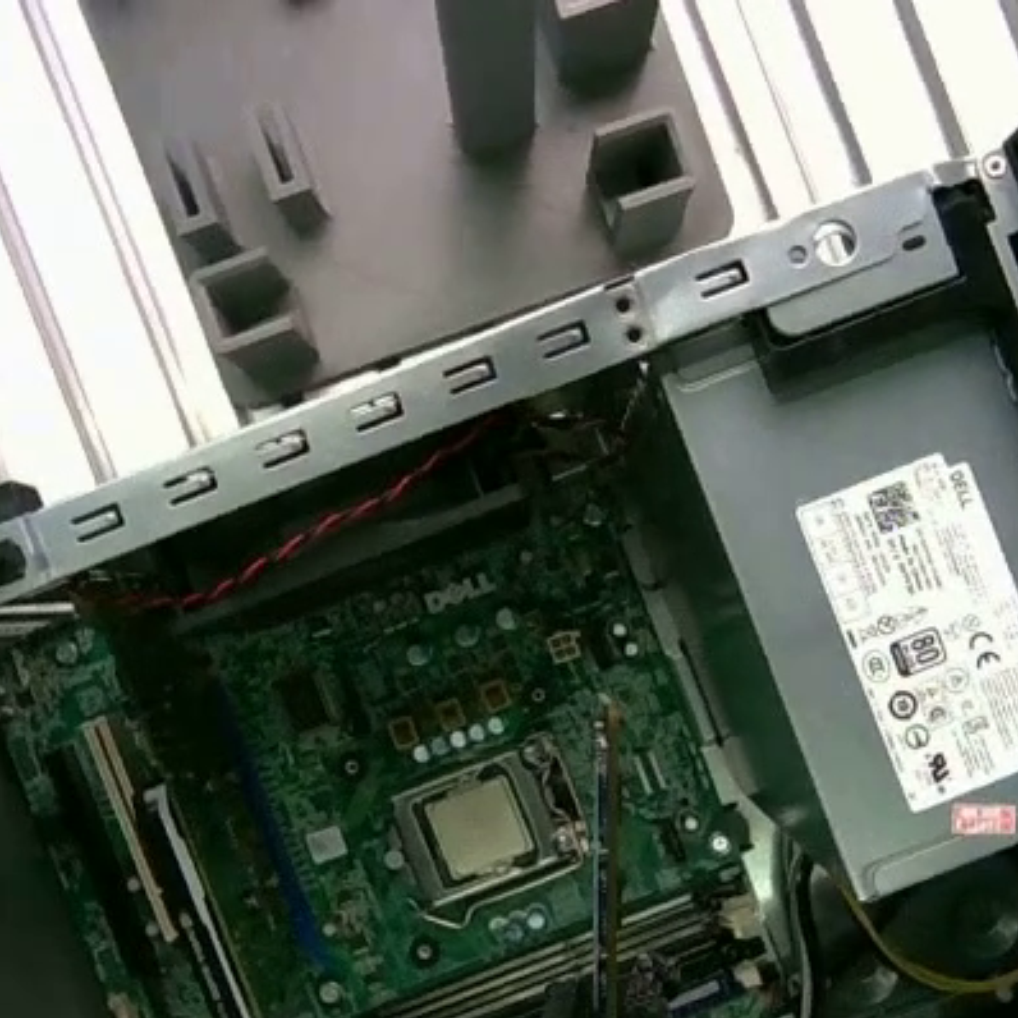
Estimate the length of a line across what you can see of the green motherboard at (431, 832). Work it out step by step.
Physical span ≈ 24.1 cm
Edge pixels: (81, 931), (699, 757)
Span in the image = √((699 − 81)² + (931 − 757)²) = 642 px
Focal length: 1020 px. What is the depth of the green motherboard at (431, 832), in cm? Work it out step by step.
Distance = focal length × physical span ÷ span in the image = 1020 × 24.1 ÷ 642 = 38.3 cm
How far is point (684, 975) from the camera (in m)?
0.37
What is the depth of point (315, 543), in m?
0.23
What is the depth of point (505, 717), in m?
0.38
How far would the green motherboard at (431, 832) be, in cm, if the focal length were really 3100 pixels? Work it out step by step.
Distance = focal length × physical span ÷ span in the image = 3100 × 24.1 ÷ 642 = 116.4 cm
